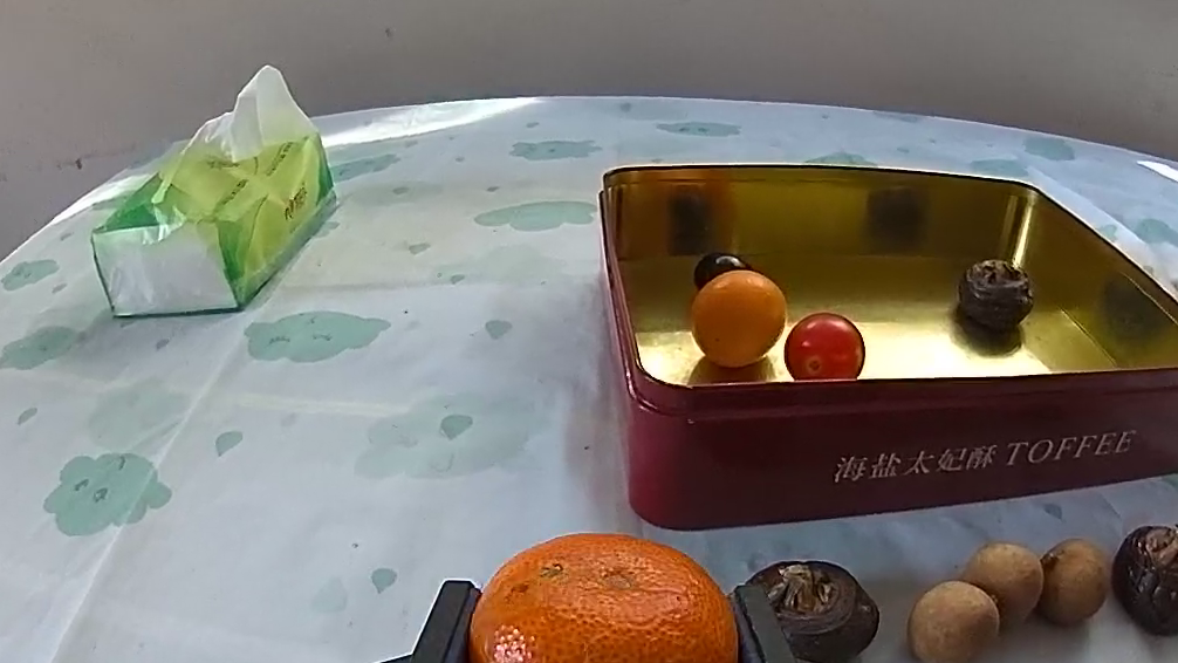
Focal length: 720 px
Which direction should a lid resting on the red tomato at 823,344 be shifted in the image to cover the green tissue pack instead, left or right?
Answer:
left
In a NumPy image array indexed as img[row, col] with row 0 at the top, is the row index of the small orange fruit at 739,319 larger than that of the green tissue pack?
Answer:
yes
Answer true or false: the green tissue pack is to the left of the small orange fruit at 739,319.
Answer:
true
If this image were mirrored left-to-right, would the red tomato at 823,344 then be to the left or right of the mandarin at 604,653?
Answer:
left
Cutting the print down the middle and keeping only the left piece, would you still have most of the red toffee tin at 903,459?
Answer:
no
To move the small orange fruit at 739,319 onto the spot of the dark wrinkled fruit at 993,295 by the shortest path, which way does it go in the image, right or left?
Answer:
right
